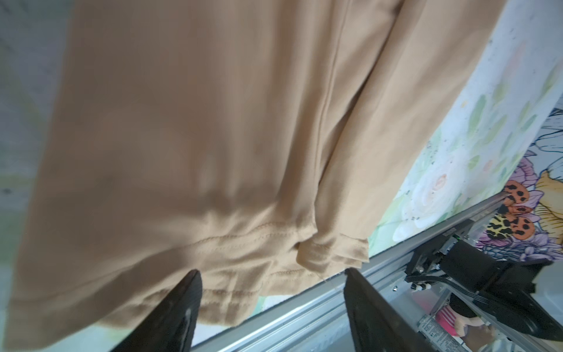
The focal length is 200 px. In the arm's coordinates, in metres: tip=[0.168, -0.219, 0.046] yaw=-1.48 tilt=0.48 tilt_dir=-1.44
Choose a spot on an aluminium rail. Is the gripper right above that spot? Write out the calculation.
Aluminium rail: pixel (304, 311)
Where the gripper would land: (250, 242)
Offset right in the picture ~ 0.061 m
Offset up in the picture ~ -0.134 m
Picture right, in the arm's axes = (cos(yaw), sin(yaw)) = (cos(-1.48), sin(-1.48)) = (0.091, -0.996)
Picture up, in the arm's axes = (-sin(yaw), cos(yaw)) = (0.996, 0.091)
Move = offset right * picture right + offset up * picture up = 0.061 * (0.091, -0.996) + (-0.134) * (0.996, 0.091) = (-0.128, -0.073) m
Goal = tip + move = (0.168, -0.219) + (-0.128, -0.073) = (0.040, -0.292) m
Distance to move = sqrt((-0.128)**2 + (-0.073)**2) = 0.147 m
Lined up (within 0.02 m)? 0.147 >= 0.02, so no
